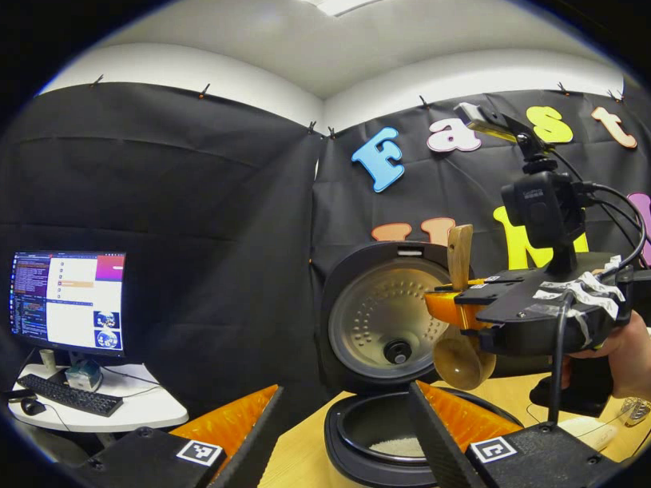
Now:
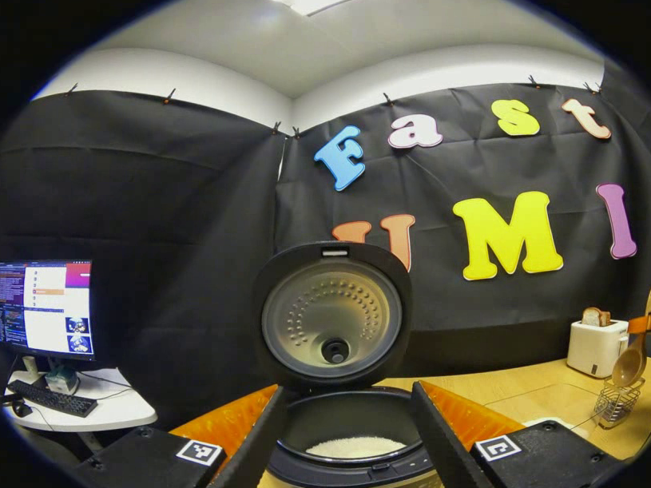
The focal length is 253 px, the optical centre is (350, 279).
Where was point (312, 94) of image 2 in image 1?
[344, 95]
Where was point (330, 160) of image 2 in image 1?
[368, 162]
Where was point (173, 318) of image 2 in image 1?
[207, 315]
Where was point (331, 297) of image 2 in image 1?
[399, 297]
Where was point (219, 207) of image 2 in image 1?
[257, 204]
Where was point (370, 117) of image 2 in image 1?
[407, 120]
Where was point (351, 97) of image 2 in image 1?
[385, 99]
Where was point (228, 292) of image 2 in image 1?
[264, 290]
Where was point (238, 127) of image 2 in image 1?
[275, 125]
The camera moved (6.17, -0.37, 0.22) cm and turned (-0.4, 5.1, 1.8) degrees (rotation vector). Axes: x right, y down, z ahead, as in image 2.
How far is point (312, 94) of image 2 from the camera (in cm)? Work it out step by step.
In image 1: (344, 95)
Lens distortion: too large to triangulate
Estimated depth: about 141.5 cm
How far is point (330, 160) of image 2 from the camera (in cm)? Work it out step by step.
In image 1: (368, 162)
Lens distortion: too large to triangulate
Estimated depth: about 97.3 cm
